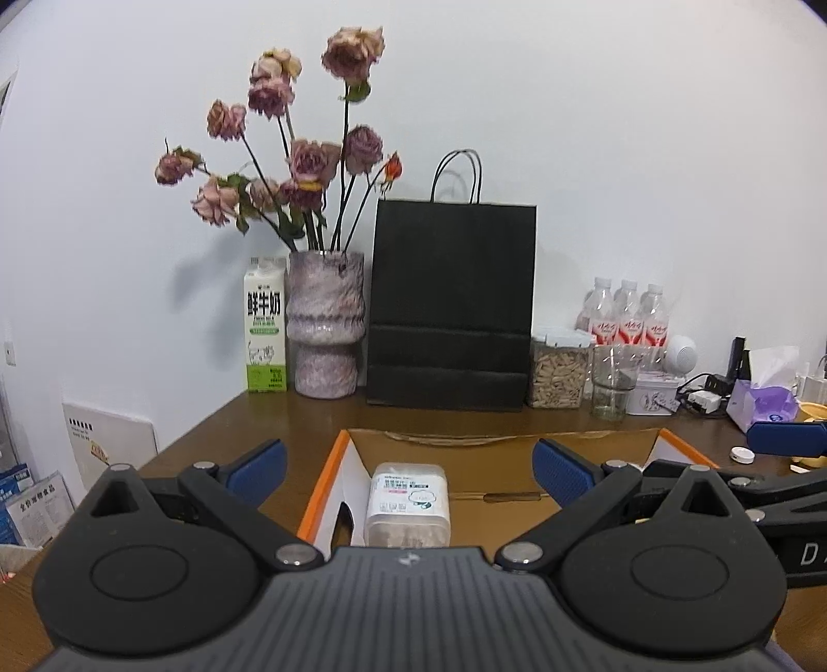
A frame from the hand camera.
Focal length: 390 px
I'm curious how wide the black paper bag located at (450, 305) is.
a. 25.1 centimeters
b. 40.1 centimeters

a

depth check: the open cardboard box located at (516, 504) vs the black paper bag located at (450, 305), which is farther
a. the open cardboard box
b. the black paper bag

b

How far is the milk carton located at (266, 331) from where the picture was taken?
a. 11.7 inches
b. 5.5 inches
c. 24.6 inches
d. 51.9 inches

c

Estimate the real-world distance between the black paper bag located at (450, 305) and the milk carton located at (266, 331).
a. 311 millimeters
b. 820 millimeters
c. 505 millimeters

a

